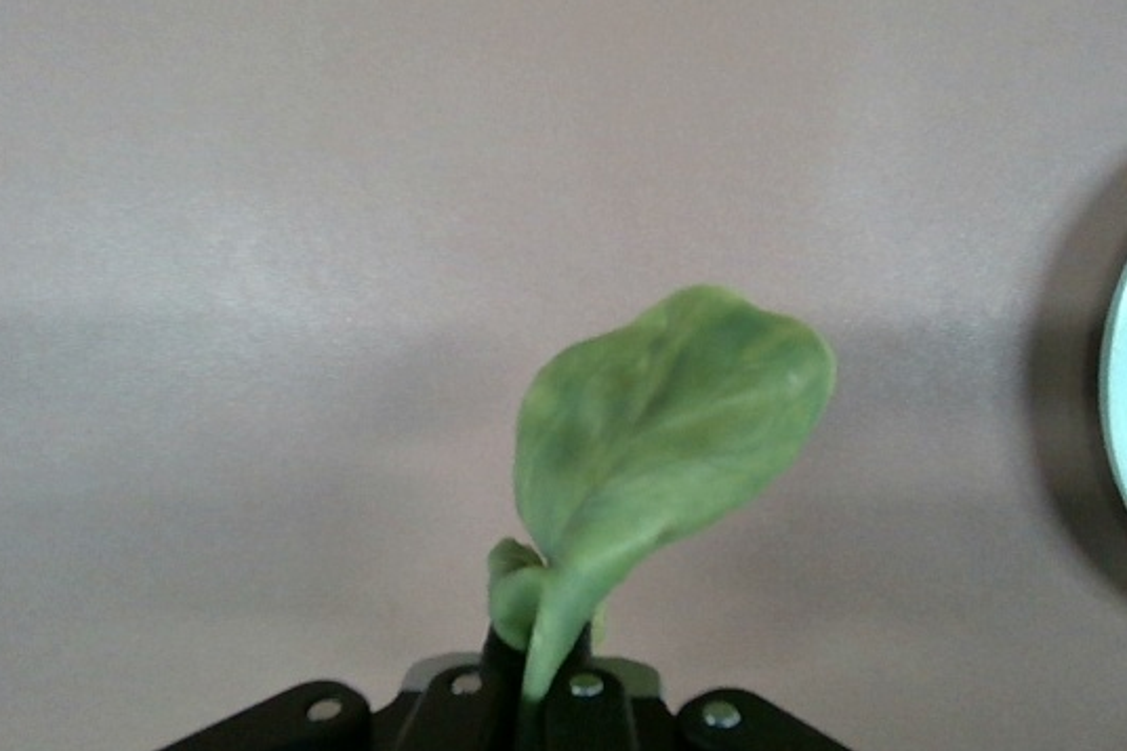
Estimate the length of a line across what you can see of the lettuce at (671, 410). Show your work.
Actual size ≈ 7.5 cm
Edge pixels: (488, 586), (772, 314)
Apparent size = √((772 - 488)² + (586 - 314)²) = 393 px
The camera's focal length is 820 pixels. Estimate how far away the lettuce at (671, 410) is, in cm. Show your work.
Distance = focal length · actual size / apparent size = 820 · 7.5 / 393 = 15.6 cm
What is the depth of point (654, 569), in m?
0.288
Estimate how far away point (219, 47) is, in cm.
28.0
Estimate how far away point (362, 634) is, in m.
0.286
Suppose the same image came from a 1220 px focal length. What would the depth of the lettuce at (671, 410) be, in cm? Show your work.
Distance = focal length · actual size / apparent size = 1220 · 7.5 / 393 = 23.3 cm
